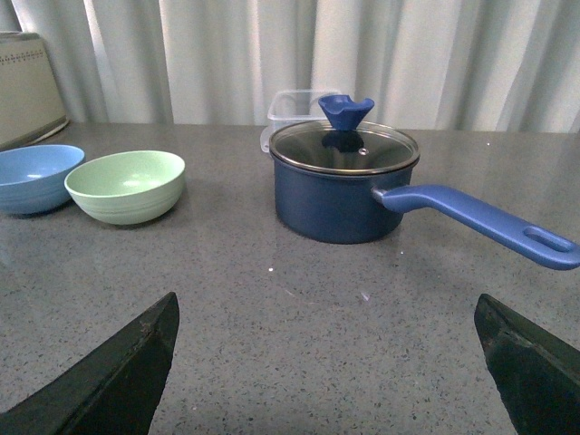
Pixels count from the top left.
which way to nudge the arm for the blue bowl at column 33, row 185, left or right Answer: Left.
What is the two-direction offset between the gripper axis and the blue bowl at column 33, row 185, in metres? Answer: Left by 0.300 metres, down by 0.097 metres.
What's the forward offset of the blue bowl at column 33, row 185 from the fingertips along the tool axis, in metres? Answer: About 0.294 metres.
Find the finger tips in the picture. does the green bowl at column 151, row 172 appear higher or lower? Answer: Higher.
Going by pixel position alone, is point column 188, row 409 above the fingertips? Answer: No.
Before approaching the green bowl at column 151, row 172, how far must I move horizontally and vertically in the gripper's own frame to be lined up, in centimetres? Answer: Left by 19.6 centimetres, down by 11.5 centimetres.
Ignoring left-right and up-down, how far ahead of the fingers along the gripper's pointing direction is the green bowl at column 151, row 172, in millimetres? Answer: About 376 millimetres.
